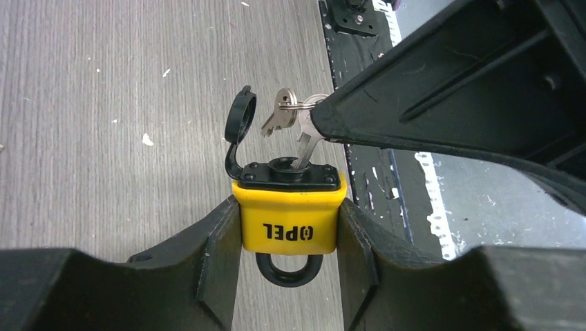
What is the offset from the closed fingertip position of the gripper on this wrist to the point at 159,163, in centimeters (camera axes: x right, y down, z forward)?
(-10.4, -2.0, 8.9)

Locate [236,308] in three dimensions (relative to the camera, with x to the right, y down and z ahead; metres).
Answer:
(-0.044, 0.112, 0.233)

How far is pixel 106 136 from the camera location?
22.7cm

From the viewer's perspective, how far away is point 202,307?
0.080 meters

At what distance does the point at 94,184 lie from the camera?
215 mm

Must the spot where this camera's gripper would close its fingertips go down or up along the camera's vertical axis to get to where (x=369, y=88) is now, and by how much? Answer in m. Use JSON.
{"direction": "up", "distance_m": 0.048}

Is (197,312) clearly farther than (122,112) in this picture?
No

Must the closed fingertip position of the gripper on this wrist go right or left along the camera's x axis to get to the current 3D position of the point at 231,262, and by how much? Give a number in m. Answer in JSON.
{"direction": "left", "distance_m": 0.021}

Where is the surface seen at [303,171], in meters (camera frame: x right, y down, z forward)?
(0.004, 0.002, 0.128)

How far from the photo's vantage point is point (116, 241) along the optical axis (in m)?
0.211

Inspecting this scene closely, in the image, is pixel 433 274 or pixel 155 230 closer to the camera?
pixel 433 274

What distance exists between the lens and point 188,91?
0.265m

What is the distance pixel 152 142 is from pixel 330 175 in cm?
17.2

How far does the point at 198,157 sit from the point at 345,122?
0.550 feet

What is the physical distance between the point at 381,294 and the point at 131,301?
5.2 centimetres

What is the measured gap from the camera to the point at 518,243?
401mm

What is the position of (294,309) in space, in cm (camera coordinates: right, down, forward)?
(0.1, 12.2, 25.2)

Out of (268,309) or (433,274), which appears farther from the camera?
(268,309)

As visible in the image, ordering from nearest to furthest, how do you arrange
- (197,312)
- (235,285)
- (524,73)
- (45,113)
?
(197,312) → (524,73) → (235,285) → (45,113)

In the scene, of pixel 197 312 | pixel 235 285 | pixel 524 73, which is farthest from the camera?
pixel 235 285

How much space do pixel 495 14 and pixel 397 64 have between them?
3.3 cm

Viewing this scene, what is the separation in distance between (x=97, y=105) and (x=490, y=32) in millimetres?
255

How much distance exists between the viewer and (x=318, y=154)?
305 millimetres

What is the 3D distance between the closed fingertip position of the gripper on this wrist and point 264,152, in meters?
0.137

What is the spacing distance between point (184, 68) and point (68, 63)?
0.086 metres

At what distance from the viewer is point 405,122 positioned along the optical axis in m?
0.113

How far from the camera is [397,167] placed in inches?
13.53
